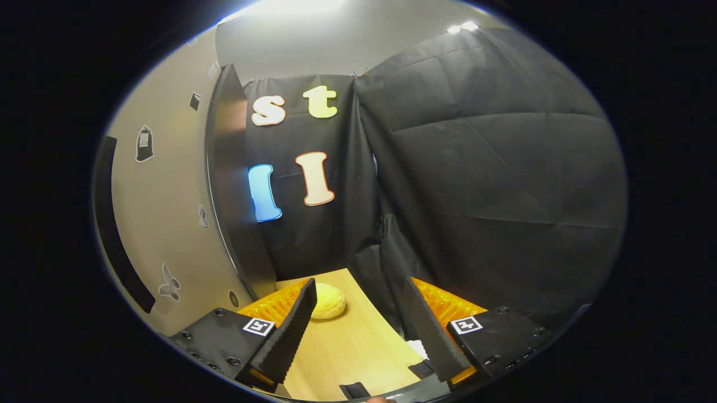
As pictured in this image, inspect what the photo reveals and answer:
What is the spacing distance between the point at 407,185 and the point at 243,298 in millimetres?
745

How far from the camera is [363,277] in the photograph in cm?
94.9

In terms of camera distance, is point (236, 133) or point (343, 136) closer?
point (236, 133)

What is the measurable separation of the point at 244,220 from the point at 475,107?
82.9cm

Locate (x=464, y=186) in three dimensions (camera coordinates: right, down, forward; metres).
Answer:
(0.355, -0.071, 0.518)

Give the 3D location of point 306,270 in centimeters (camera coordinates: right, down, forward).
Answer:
(-28.6, 39.9, 88.0)

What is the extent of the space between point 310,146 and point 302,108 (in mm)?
292

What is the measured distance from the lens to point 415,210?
736mm

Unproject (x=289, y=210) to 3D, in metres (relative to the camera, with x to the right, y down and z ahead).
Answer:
(-0.345, 0.027, 0.843)

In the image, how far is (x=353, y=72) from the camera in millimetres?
964

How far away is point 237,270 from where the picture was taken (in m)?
0.301

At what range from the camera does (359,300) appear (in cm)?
55.5

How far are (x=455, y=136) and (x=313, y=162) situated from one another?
68.5 cm

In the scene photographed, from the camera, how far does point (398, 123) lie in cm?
70.1

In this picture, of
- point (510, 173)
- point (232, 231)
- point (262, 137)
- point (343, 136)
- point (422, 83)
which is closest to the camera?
point (232, 231)

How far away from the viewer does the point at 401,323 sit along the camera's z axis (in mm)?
770

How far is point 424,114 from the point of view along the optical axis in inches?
22.95

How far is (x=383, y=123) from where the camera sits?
0.774m

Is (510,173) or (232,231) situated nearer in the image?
(232,231)

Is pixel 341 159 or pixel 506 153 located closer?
pixel 506 153

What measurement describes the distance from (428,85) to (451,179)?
0.453 meters

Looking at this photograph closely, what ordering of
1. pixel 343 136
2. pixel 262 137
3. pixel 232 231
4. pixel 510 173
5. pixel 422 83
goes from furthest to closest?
1. pixel 343 136
2. pixel 262 137
3. pixel 422 83
4. pixel 510 173
5. pixel 232 231

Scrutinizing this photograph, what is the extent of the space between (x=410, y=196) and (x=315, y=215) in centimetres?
48.5
